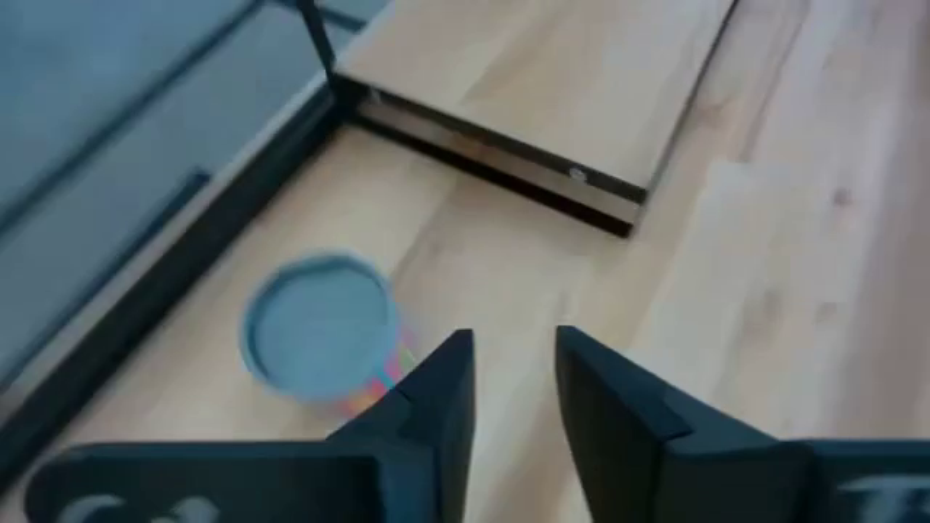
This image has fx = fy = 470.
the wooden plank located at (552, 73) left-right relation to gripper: right
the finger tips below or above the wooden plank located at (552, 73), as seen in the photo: below
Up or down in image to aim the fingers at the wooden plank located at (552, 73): up
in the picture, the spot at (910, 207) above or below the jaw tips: above
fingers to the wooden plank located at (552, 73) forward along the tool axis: 19.4 centimeters
